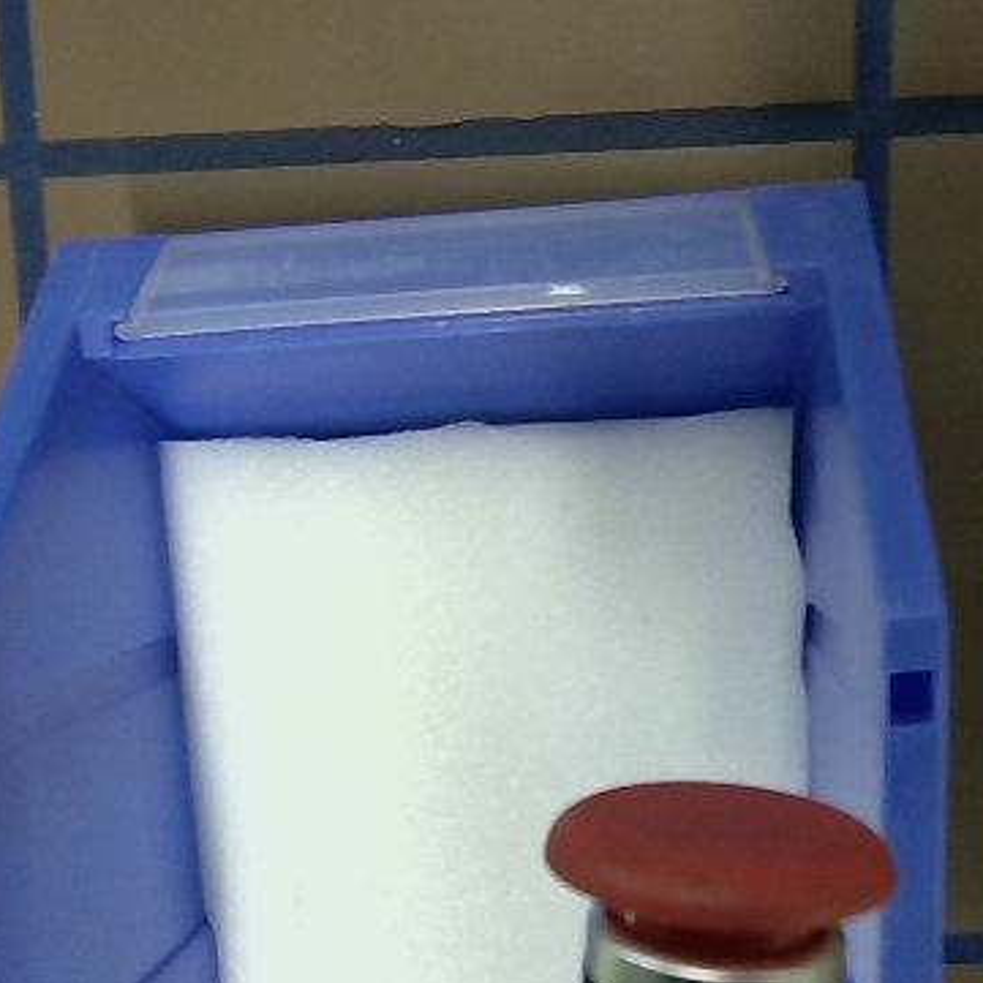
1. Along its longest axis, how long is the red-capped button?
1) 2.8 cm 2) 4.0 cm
2) 4.0 cm
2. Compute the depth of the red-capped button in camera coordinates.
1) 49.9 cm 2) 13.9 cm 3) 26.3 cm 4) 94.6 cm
2) 13.9 cm
